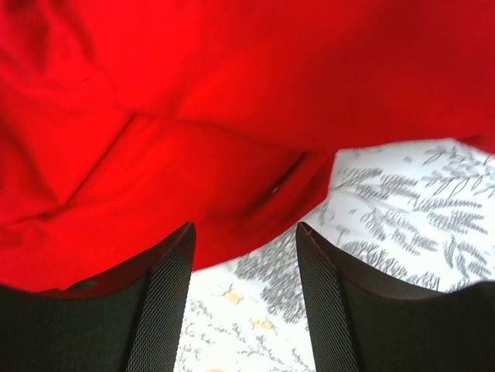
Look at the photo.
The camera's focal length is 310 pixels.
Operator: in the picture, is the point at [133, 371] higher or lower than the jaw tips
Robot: lower
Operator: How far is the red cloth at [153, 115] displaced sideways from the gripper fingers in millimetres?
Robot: left: 47
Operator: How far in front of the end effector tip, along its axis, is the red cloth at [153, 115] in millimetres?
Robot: 46
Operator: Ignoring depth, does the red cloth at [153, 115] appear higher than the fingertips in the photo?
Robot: yes
